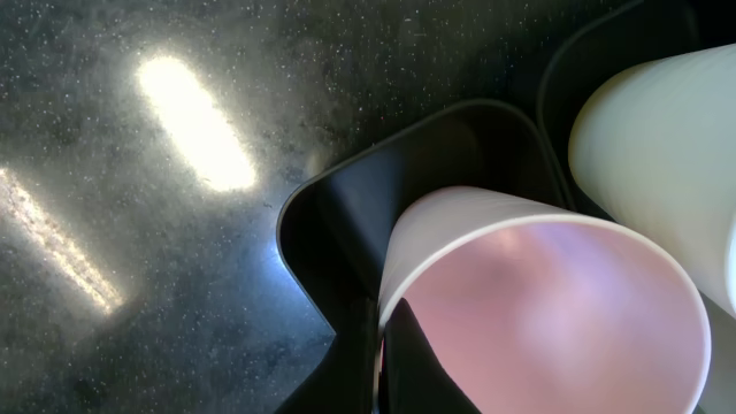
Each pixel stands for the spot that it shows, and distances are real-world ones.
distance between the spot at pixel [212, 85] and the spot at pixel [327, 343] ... 12.8 cm
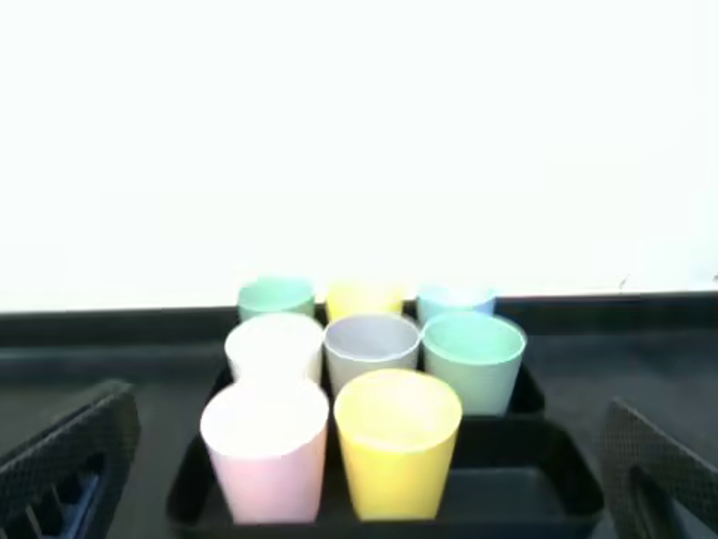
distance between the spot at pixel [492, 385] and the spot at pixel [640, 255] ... 27.2 cm
